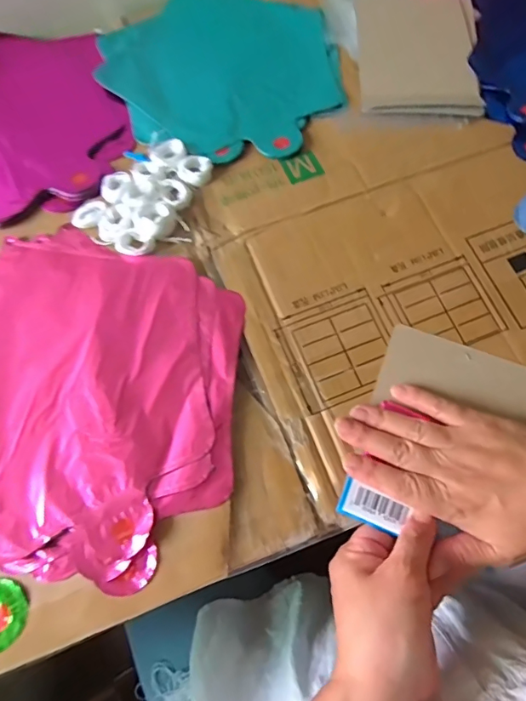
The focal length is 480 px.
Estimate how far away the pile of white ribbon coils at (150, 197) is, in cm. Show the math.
Edge pixels: (180, 140), (108, 245)
Real size ≈ 11.1 cm
Size in pixels = √((180 - 108)² + (245 - 140)²) = 127 px
Depth = focal length · real size / size in pixels = 480 · 11.1 / 127 = 42.0 cm
